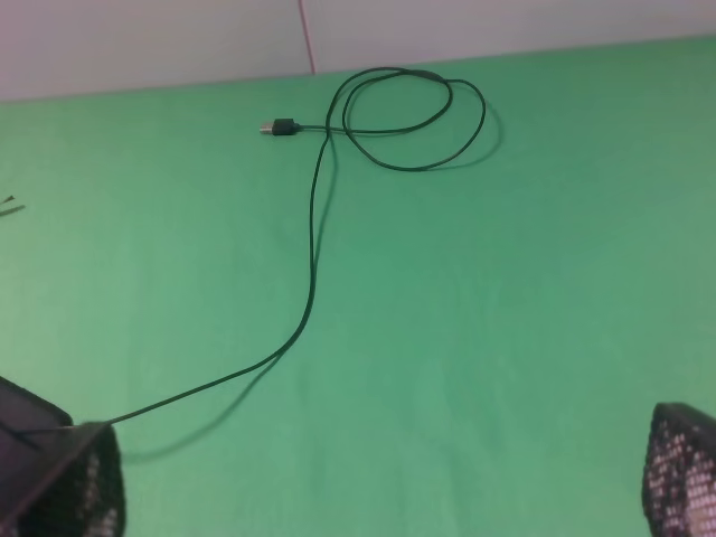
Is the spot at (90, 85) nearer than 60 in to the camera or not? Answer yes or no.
yes
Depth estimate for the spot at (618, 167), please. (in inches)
21.0 in
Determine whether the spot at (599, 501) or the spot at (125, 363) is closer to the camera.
the spot at (599, 501)
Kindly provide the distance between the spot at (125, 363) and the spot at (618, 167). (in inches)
15.6 in
